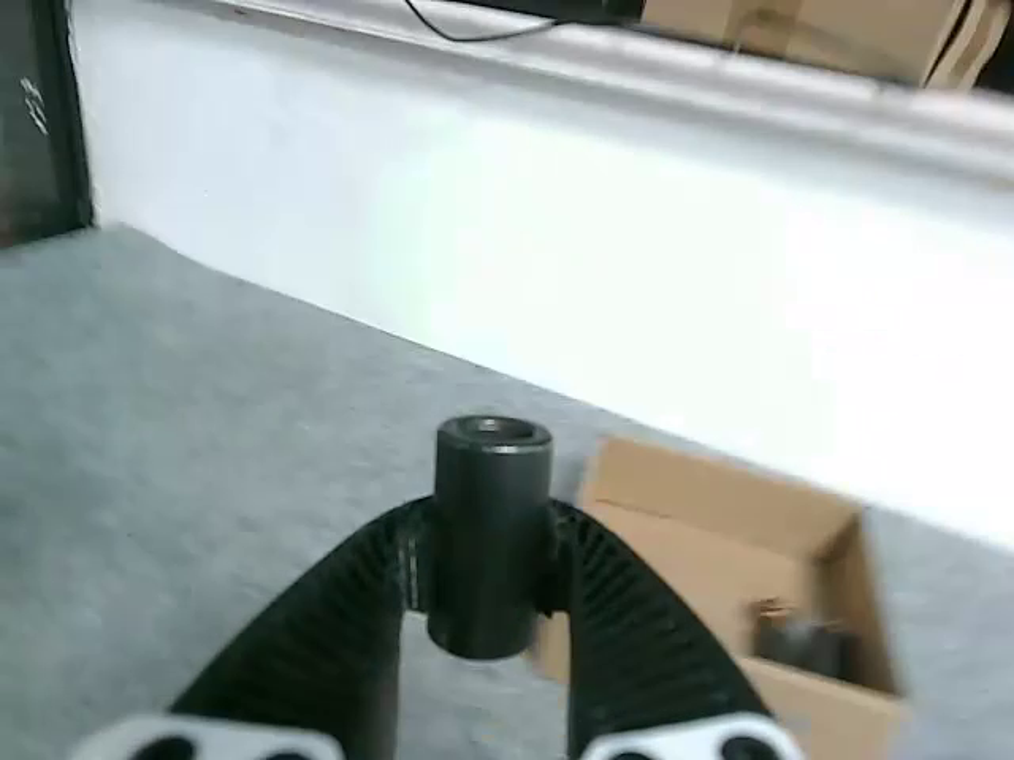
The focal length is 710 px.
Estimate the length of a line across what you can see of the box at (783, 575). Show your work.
Physical span ≈ 18.3 cm
Endpoints: (671, 451), (904, 710)
Span in pixels = sqrt((904 - 671)^2 + (710 - 451)^2) = 348 px
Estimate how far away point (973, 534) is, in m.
0.498
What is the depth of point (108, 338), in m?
0.541
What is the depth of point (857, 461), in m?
0.510
